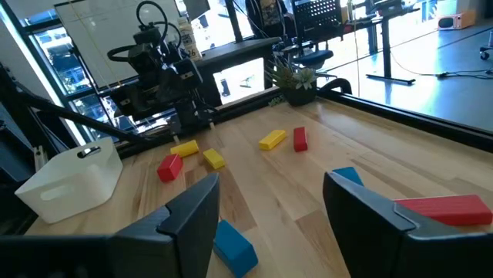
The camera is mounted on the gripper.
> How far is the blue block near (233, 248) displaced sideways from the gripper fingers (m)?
Approximately 0.029 m to the left.
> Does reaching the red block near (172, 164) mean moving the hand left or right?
Left.
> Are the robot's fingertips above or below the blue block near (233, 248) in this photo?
The robot's fingertips appear above the blue block near (233, 248) in the photo.
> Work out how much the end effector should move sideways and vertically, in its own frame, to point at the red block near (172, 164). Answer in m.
You'd move 0.172 m to the left and 0.170 m down.
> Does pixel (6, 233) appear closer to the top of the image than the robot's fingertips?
No.
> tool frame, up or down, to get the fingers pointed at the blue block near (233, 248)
It's down in the gripper's frame.
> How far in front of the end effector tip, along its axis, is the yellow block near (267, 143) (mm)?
Still 380 mm.
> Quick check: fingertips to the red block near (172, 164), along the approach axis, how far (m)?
Estimated 0.362 m.
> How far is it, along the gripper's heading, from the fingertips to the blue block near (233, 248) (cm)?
About 11.5 cm, forward only.
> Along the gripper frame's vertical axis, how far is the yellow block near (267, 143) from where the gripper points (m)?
It's 0.130 m down in the gripper's frame.
